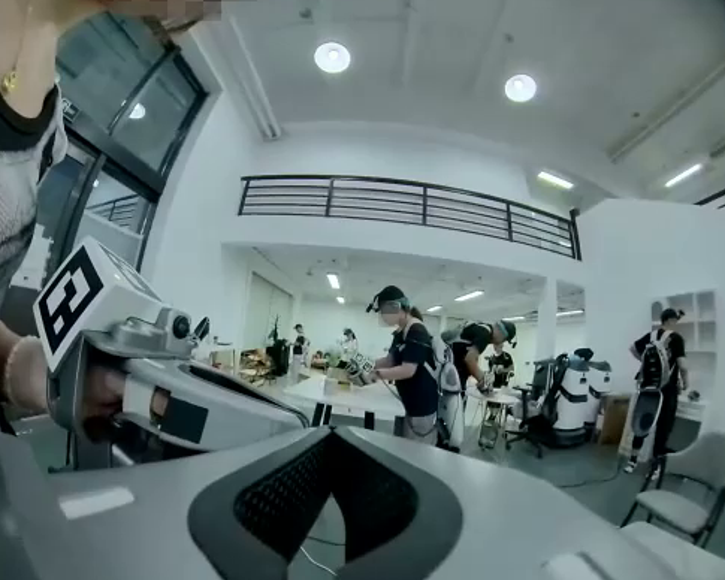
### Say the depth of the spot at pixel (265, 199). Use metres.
around 3.47 m

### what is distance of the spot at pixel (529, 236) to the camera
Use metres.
around 3.42 m

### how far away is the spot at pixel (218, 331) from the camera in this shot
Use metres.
around 3.16 m

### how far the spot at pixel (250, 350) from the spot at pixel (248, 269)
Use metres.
around 1.88 m

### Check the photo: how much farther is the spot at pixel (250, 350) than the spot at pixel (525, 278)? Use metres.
around 1.13 m

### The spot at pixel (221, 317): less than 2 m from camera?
no

